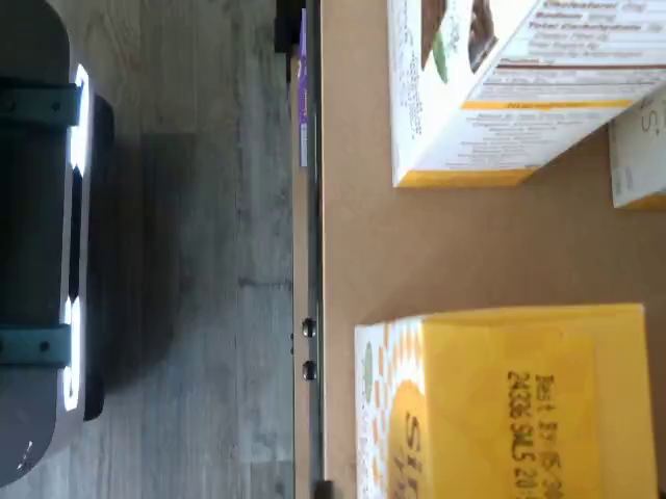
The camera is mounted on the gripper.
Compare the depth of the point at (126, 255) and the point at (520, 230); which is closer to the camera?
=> Should be the point at (520, 230).
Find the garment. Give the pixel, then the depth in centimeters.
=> No garment in view, so I can't say.
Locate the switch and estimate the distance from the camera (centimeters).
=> I can't tell, because I don't see any switch.
